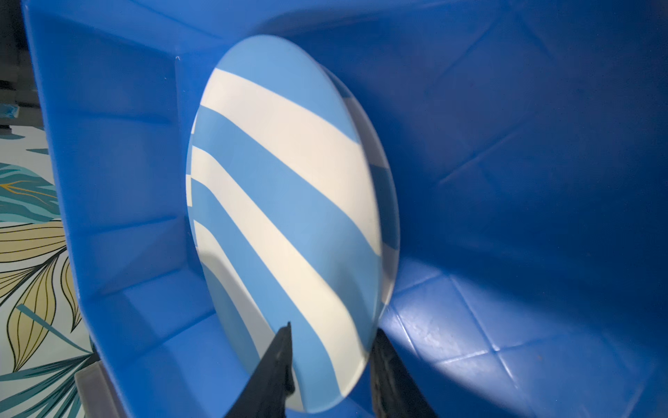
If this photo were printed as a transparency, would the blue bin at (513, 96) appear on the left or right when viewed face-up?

Right

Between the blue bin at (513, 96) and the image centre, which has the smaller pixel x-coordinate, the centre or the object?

The centre

